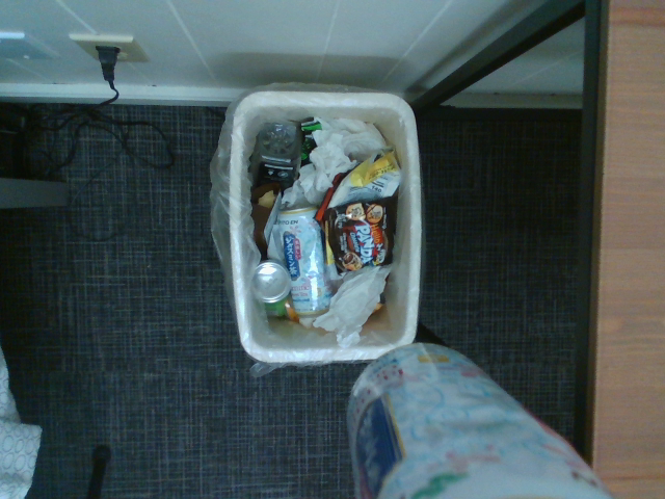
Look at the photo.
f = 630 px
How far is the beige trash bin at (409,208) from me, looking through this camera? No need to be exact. 26 in, roughly.
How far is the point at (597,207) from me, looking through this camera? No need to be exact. 16 in, roughly.
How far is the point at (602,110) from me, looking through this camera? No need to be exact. 15 in, roughly.
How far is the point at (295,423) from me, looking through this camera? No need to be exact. 34 in, roughly.
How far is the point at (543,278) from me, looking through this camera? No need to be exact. 36 in, roughly.
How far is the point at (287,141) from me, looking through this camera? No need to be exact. 26 in, roughly.
